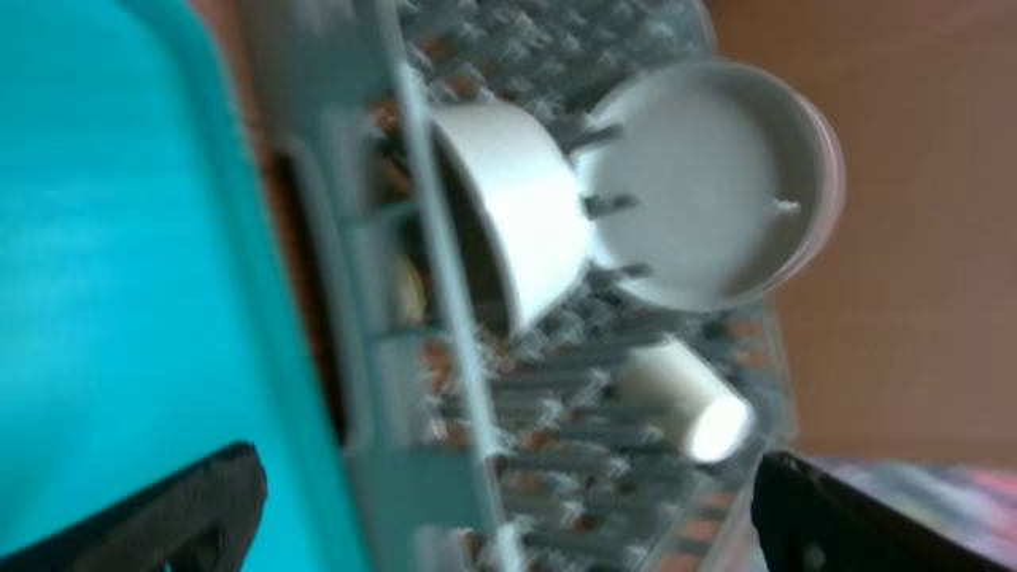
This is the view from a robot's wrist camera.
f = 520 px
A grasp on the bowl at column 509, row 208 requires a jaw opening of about 5.6 centimeters.
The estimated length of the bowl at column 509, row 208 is 9.7 centimeters.
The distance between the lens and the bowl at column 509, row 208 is 20.1 centimeters.
